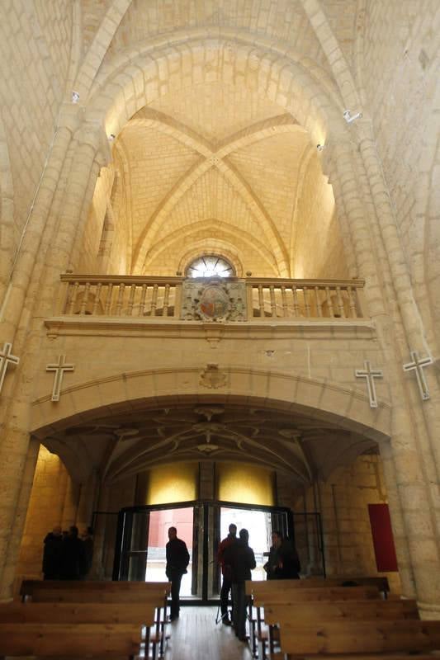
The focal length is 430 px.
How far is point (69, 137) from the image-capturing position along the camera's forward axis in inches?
314

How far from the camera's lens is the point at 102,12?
30.5 ft

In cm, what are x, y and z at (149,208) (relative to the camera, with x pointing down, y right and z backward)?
(-433, -249, -1512)

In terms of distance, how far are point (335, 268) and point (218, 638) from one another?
767 cm

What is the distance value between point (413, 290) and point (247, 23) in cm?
801

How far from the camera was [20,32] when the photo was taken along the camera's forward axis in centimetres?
664

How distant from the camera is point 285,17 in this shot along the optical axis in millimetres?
9828

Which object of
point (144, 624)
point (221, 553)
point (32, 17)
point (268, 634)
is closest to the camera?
point (144, 624)

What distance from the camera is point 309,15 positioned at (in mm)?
9273

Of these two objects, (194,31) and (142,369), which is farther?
(194,31)

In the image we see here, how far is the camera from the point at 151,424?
8477 millimetres

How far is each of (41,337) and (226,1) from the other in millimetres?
9215

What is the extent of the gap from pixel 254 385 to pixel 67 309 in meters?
3.13

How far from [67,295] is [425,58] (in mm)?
6599

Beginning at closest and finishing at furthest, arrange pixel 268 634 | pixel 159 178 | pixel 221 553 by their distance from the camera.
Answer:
pixel 268 634
pixel 221 553
pixel 159 178

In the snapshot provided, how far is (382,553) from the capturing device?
9.65 metres

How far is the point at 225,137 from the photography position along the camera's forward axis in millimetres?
13836

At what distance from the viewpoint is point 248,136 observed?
13.4 metres

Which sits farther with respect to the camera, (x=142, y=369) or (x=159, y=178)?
(x=159, y=178)

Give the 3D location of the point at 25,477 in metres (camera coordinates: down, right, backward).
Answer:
(1.87, -2.48, -5.41)

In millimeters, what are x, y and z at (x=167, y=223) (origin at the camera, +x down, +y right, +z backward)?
(-3899, -1912, -15633)

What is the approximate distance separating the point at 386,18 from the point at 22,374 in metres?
8.90

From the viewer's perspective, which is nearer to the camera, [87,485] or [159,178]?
[87,485]
